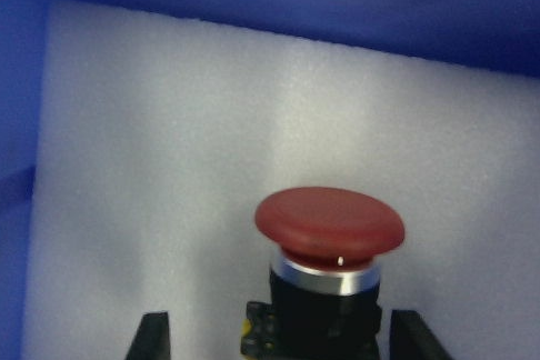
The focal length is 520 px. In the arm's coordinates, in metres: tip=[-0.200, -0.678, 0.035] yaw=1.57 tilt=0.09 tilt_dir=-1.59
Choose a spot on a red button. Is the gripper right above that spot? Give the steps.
Red button: pixel (326, 228)
Where the gripper would land: (279, 336)
Error right in the image ≈ 0.014 m
Error up in the image ≈ 0.040 m
Image right, in the arm's axes = (cos(yaw), sin(yaw)) = (cos(1.57), sin(1.57)) = (0.001, 1.000)
Image up, in the arm's axes = (-sin(yaw), cos(yaw)) = (-1.000, 0.001)
Move = error right × image right + error up × image up = 0.014 × (0.001, 1.000) + 0.040 × (-1.000, 0.001) = (-0.040, 0.014) m
Goal = tip + move = (-0.200, -0.678) + (-0.040, 0.014) = (-0.240, -0.664) m
Length of the move = √((-0.040)² + 0.014²) = 0.042 m
Lined up (within 0.02 m)? 0.042 ≥ 0.02, so no
